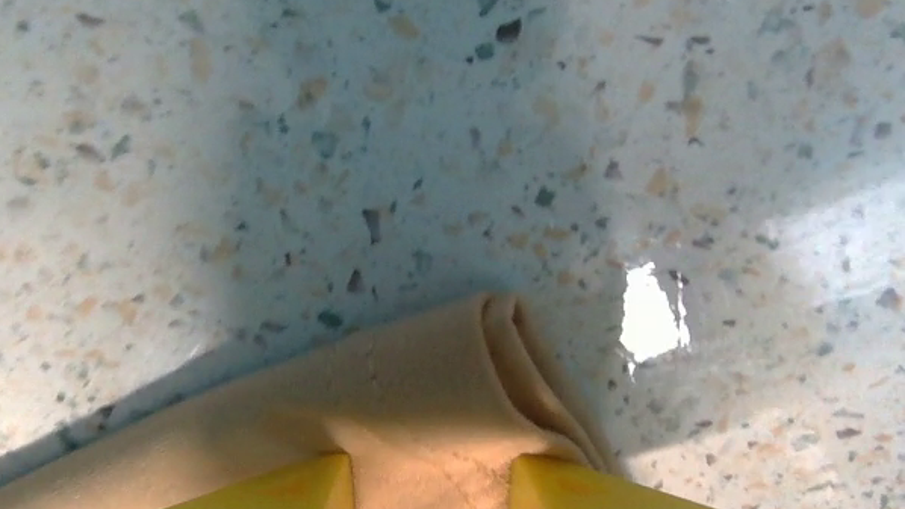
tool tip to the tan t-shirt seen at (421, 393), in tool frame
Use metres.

Left 0.002 meters; up 0.021 meters; back 0.004 meters

